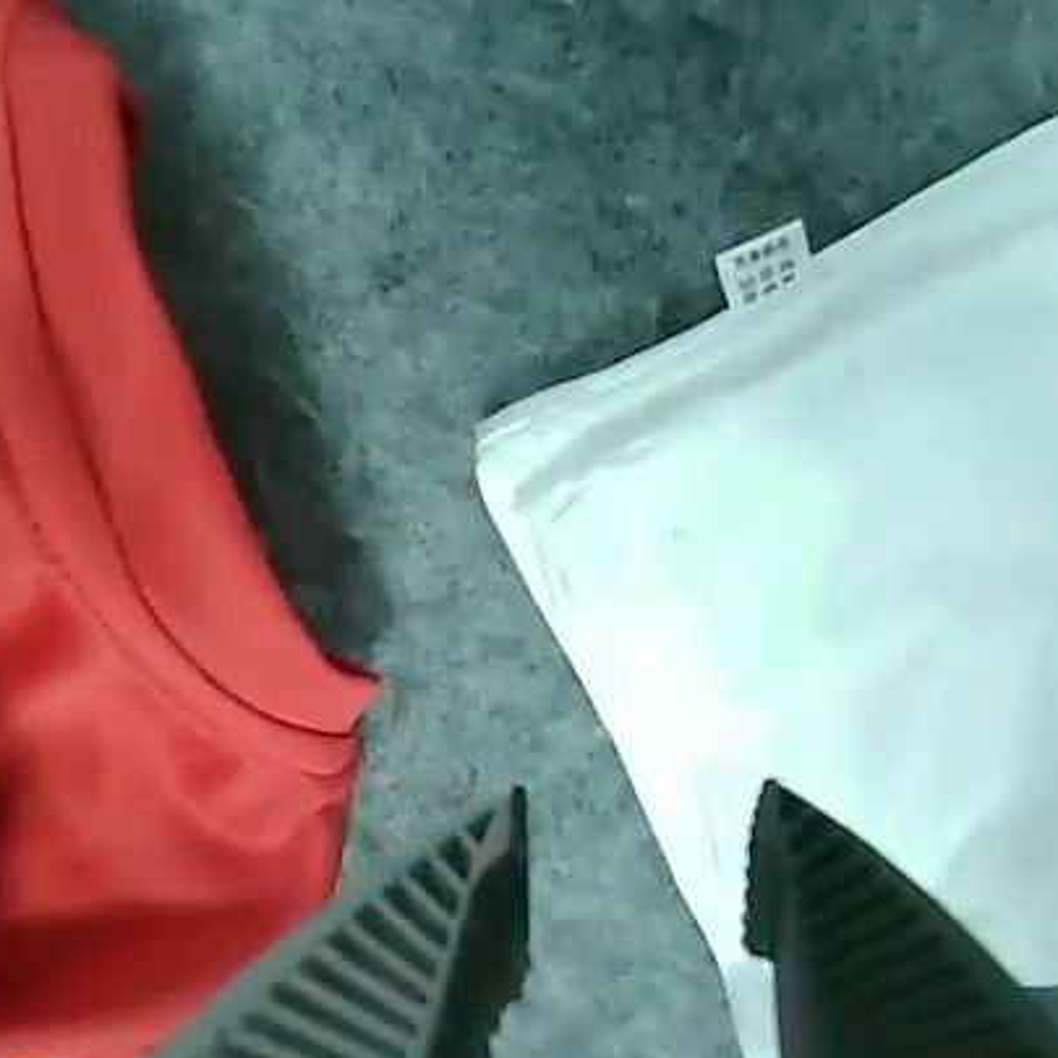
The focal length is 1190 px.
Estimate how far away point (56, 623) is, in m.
0.147
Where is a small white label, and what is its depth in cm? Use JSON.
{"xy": [766, 262], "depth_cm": 16.6}
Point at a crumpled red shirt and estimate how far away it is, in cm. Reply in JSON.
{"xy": [11, 657], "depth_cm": 15.0}
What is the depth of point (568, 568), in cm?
18.5
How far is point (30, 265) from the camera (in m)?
0.141
